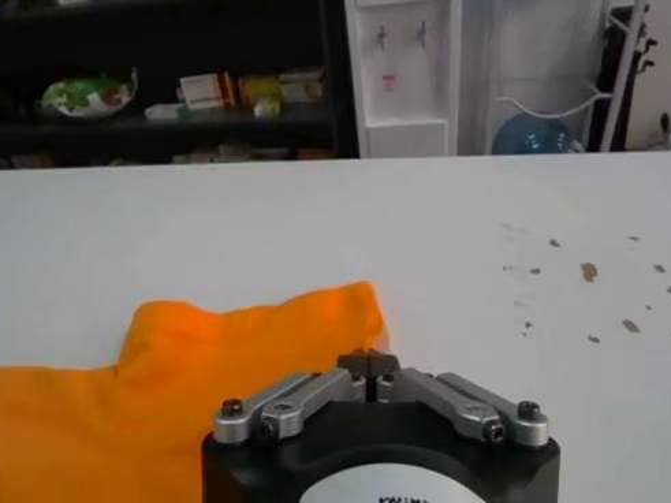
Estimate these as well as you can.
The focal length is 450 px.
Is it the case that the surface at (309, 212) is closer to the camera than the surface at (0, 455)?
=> no
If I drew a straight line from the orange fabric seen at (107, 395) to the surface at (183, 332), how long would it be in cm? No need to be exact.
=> 5
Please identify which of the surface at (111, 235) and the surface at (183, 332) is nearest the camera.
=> surface at (183, 332)
